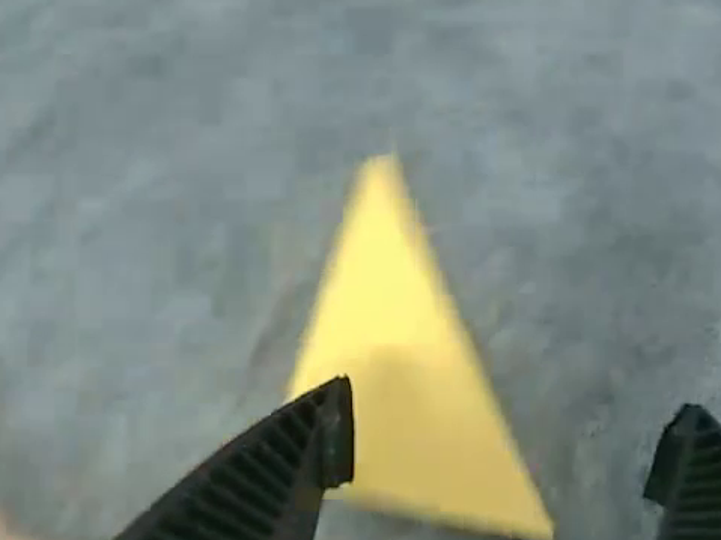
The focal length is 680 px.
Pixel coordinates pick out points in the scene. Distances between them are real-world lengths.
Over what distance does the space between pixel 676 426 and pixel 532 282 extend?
55mm

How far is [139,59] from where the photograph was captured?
14.1 centimetres

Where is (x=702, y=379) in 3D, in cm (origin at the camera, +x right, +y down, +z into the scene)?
(8.8, 2.8, 16.8)

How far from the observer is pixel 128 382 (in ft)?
0.465

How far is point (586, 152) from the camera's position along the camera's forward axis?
161 millimetres

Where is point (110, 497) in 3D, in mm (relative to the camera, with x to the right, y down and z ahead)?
(-51, 46, 141)

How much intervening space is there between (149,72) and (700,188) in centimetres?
13.2

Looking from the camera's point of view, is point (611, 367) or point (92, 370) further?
point (611, 367)

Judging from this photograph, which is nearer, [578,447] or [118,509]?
[118,509]

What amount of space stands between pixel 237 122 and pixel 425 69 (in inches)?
1.70

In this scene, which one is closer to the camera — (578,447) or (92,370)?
(92,370)

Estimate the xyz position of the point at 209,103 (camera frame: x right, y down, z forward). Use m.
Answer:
(-0.031, -0.034, 0.144)

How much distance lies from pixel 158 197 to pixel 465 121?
0.227ft

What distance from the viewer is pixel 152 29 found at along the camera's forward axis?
0.463 ft

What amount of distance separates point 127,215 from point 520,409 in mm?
97

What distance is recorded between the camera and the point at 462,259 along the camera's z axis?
15.6 centimetres

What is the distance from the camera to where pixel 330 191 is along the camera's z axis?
15.0 centimetres

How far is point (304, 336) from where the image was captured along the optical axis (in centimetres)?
14.9

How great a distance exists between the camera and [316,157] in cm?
14.9

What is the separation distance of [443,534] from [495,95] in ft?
0.337

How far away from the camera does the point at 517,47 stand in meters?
0.157
